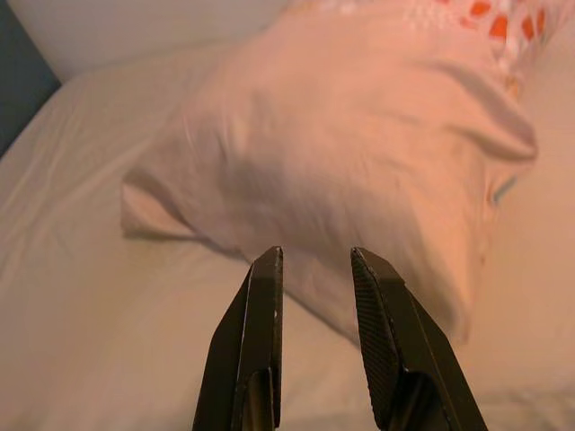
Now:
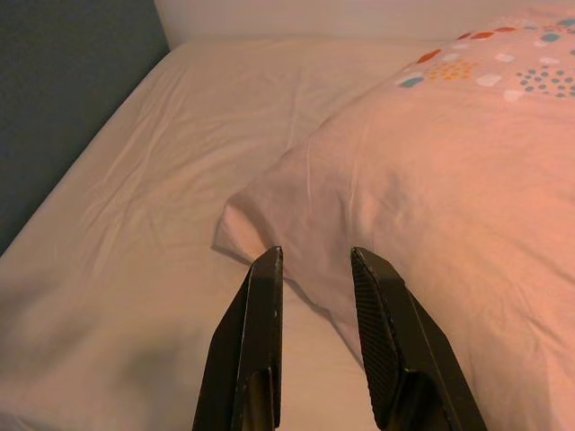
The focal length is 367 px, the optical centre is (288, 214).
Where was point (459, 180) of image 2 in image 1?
[311, 80]
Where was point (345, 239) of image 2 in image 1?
[227, 166]
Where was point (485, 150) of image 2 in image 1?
[330, 53]
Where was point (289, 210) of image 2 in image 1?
[177, 164]
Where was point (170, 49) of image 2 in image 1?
[61, 84]
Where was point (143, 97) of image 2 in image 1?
[37, 129]
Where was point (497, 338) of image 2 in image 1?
[363, 190]
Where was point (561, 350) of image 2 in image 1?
[415, 181]
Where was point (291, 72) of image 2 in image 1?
[183, 75]
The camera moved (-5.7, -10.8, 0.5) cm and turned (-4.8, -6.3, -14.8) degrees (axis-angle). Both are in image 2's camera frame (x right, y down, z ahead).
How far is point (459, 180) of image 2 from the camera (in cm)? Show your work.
Match in image 1: (311, 80)
Lens distortion: small
Without the rotation = (311, 80) rotated by (4.8, 6.3, 14.8) degrees = (393, 58)
Parallax in y = 58 - 180 = -122 px
Pixels from centre = 58 - 214 = -156 px
Depth = (focal length · move down - pixels from centre · move ahead) / parallax = (367 · (-10.8) - (-156) · 0.5) / (-122) = (-3963.6 - (-78)) / (-122) = -3885.6 / (-122) = 31.8 cm
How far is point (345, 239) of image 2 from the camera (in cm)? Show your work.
Match in image 1: (227, 166)
Lens distortion: small
Without the rotation = (227, 166) rotated by (4.8, 6.3, 14.8) degrees = (285, 126)
Parallax in y = 126 - 239 = -113 px
Pixels from centre = 126 - 214 = -88 px
Depth = (focal length · move down - pixels from centre · move ahead) / parallax = (367 · (-10.8) - (-88) · 0.5) / (-113) = (-3963.6 - (-44)) / (-113) = -3919.6 / (-113) = 34.7 cm
